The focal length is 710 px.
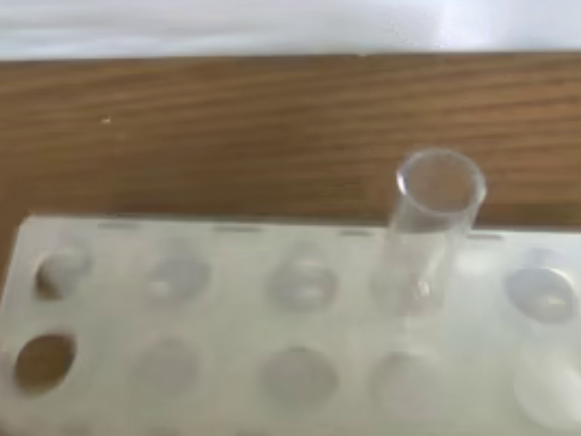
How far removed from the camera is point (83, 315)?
0.570 feet

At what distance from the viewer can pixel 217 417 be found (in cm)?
16.3

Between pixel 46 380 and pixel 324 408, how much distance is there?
2.71 inches

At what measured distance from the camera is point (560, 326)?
0.554 ft

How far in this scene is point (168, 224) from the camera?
18.6 centimetres

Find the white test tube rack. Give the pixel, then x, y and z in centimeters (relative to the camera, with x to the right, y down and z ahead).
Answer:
(386, 376), at (2.2, 3.7, 16.6)

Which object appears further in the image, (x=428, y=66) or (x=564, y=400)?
(x=428, y=66)

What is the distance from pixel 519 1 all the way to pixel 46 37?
213 mm

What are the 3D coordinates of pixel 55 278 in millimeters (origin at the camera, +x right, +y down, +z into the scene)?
(-61, 16, 179)

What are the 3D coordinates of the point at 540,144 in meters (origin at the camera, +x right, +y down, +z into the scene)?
(0.104, -0.030, 0.308)

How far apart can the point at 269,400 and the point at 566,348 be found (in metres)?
0.070

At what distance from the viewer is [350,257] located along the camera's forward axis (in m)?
0.180

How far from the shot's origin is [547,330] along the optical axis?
16.8 cm

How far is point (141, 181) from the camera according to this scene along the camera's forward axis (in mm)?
306

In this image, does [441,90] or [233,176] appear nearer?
[233,176]

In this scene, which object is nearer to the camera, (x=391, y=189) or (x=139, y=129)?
(x=391, y=189)

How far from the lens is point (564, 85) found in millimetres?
324

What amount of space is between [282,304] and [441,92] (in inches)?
7.19
